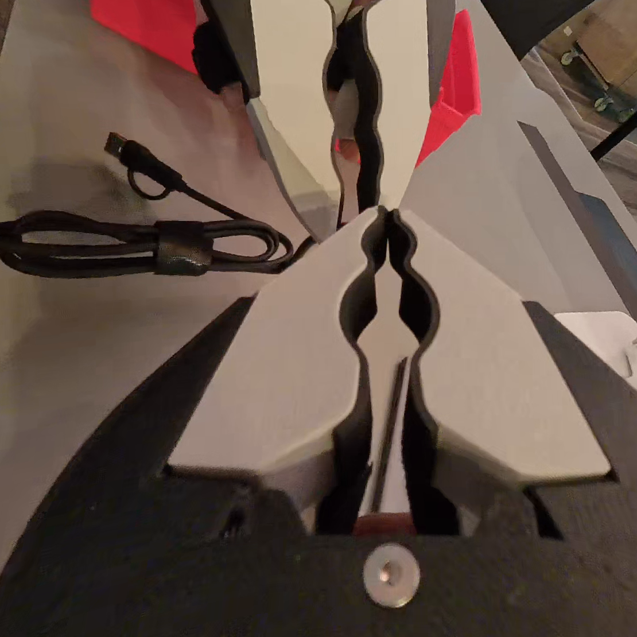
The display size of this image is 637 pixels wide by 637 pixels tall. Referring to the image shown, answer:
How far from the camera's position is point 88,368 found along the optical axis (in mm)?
234

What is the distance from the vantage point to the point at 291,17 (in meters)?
0.14

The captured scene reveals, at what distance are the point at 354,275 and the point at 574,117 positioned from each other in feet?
11.91

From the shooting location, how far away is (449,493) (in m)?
0.08

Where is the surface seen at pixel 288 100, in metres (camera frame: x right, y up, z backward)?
(-0.009, 0.072, -0.146)

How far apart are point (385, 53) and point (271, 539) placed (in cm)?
15.6

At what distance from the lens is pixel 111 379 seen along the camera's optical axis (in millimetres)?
237

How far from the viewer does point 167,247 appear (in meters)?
0.20

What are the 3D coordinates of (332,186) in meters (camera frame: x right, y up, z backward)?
(0.006, 0.046, -0.155)

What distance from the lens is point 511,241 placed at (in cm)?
44.7

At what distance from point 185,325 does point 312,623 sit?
224 millimetres

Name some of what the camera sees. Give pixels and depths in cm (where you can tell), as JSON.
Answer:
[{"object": "bundled black cable", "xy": [136, 243]}, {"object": "red bin", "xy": [124, 5], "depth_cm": 31.8}]

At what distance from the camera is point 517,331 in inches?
3.29

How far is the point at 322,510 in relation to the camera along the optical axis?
246 mm
